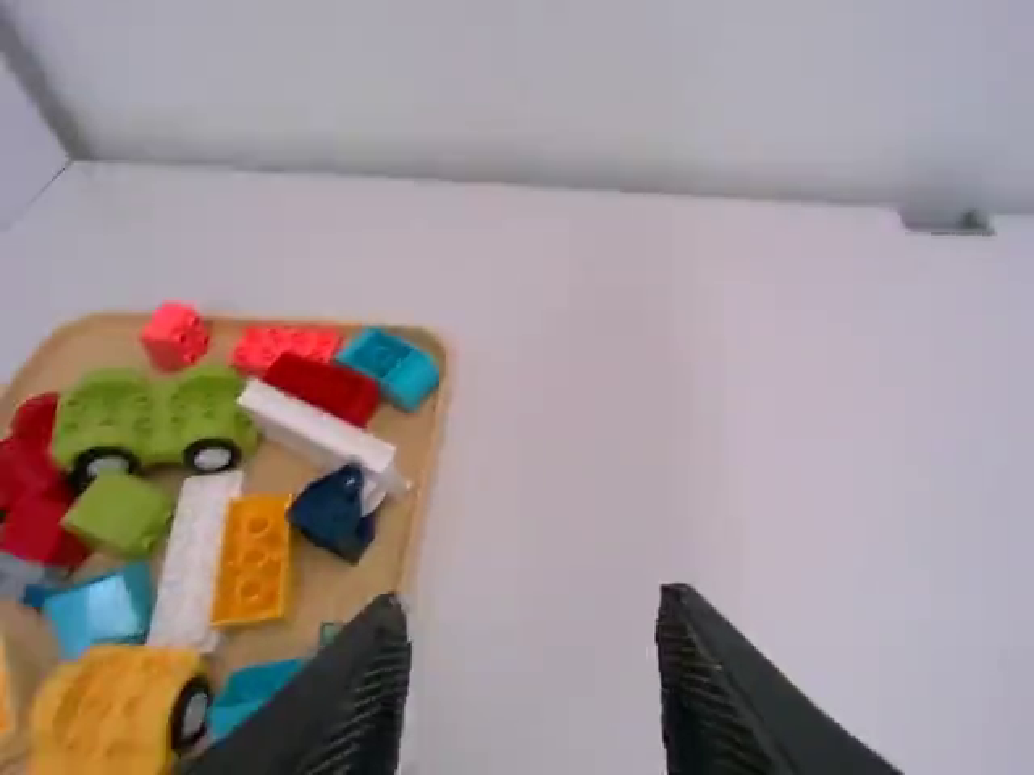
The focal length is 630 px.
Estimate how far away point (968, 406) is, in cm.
38.0
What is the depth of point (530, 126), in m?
0.52
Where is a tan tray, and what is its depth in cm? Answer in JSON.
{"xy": [332, 590], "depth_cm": 30.9}
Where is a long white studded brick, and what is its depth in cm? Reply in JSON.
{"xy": [311, 431], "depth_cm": 32.1}
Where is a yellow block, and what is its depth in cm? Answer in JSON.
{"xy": [252, 580], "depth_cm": 29.1}
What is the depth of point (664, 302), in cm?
44.1
